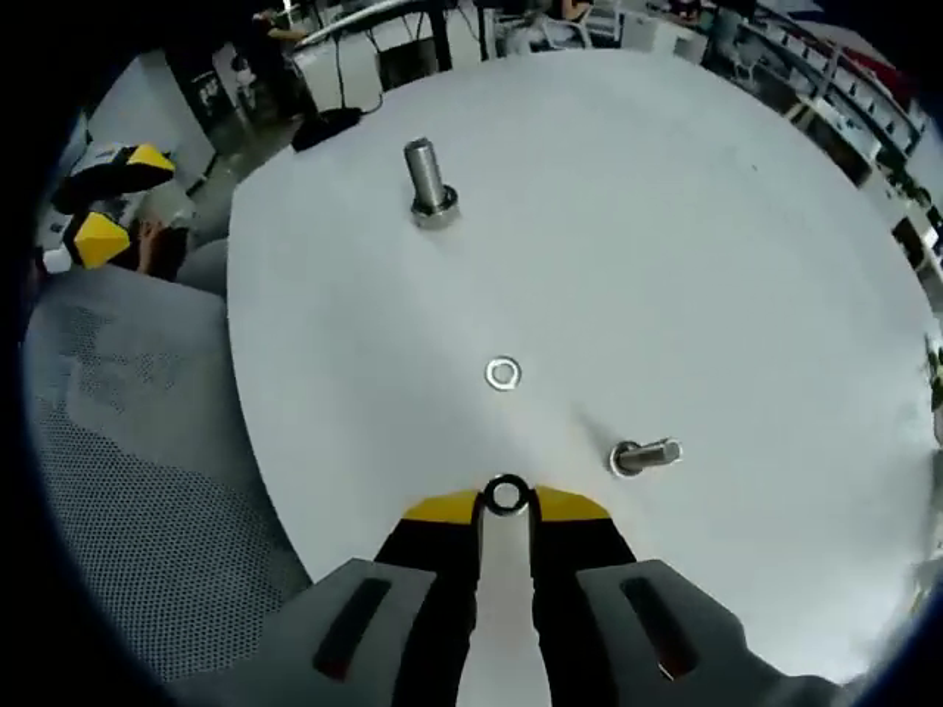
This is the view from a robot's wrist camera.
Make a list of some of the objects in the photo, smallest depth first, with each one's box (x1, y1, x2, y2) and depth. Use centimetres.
- silver metal bolt: [609, 437, 682, 477]; 12.9 cm
- silver metal bolt: [404, 137, 458, 230]; 19.9 cm

